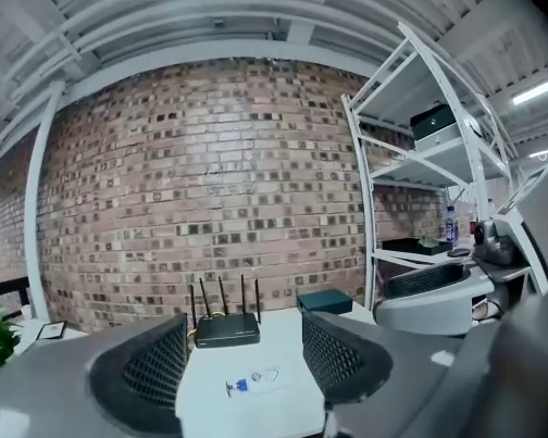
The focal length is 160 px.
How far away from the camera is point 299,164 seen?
0.863 meters

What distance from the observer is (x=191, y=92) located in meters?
0.780

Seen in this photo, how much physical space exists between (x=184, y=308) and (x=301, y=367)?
614mm

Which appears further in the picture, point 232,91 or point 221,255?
point 232,91

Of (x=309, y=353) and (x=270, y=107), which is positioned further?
(x=270, y=107)

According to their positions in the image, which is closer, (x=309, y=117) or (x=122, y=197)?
(x=122, y=197)

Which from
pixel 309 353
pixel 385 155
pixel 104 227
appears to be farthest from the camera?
pixel 385 155

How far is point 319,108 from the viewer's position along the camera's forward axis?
3.067 ft

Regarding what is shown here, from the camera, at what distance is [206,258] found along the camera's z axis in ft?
2.359

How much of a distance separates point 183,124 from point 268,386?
1167mm

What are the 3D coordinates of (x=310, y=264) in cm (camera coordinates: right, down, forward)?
(19.0, 23.1, 82.3)

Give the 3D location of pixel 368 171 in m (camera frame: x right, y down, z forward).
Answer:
(0.533, -0.274, 0.881)

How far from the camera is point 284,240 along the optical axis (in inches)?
31.73

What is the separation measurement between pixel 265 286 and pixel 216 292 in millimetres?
245

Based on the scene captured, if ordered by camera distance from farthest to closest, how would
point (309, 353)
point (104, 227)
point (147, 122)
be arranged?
point (147, 122), point (104, 227), point (309, 353)

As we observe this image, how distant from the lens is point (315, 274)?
0.825 meters

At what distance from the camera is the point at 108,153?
2.113ft

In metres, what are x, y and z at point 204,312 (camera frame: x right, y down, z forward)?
(-0.335, 0.467, 0.689)

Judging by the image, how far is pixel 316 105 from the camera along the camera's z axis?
93.4 cm

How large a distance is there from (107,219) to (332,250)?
4.059 feet

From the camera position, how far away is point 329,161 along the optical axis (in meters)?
0.906

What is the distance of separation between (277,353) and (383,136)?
1392 mm

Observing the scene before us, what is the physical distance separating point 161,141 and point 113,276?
0.788 meters
